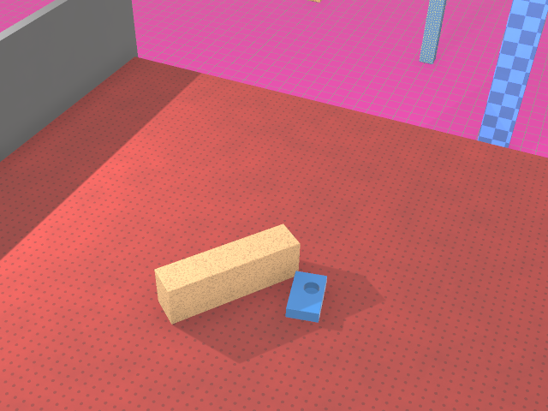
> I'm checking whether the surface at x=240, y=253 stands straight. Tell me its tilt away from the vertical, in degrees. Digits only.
90
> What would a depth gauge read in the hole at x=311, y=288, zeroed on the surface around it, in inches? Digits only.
0.4
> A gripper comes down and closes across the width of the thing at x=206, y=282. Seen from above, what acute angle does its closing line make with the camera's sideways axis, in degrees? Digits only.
60
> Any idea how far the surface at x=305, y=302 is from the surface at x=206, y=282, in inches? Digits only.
5.5
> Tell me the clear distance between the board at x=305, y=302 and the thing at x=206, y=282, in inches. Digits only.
0.2
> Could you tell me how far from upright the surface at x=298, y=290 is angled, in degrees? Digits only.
89
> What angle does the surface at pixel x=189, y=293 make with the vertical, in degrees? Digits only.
0
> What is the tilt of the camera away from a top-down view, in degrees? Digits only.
50
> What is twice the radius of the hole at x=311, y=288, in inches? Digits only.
0.9
